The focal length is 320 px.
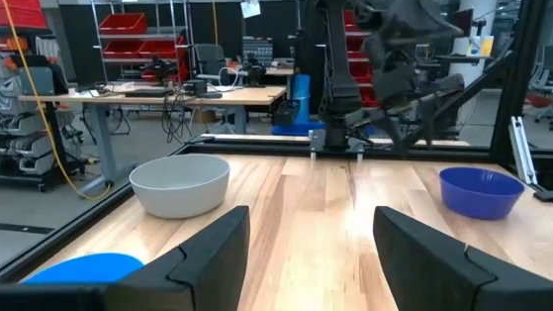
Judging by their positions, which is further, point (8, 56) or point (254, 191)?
point (8, 56)

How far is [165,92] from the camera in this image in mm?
2330

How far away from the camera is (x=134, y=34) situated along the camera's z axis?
3936 mm

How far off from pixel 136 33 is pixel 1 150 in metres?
1.98

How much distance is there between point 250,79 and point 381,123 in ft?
8.28

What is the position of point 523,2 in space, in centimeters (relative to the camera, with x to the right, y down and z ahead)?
(50.0, -30.9, 64.0)

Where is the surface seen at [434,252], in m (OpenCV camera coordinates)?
(0.036, 0.022, 0.070)

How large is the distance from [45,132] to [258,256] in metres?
3.11

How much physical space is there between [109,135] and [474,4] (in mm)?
4160

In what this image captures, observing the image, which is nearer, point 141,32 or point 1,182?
point 1,182

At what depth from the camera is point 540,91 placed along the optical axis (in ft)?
14.15

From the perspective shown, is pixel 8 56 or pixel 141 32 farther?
pixel 141 32

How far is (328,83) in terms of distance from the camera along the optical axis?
0.70m

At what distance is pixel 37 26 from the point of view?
8.123ft

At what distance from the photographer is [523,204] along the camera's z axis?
525mm

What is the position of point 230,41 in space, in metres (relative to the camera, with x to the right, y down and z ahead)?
(-0.569, -1.433, 4.092)

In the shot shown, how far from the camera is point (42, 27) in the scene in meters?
2.50

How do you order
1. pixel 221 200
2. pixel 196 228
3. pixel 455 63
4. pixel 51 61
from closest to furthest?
pixel 196 228, pixel 221 200, pixel 51 61, pixel 455 63

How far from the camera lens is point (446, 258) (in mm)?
67

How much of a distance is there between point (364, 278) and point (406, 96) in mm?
275

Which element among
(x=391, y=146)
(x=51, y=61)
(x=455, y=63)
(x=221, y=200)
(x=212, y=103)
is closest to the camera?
(x=221, y=200)

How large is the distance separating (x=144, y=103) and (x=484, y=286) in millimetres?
2389

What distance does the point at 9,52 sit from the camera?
8.044 ft
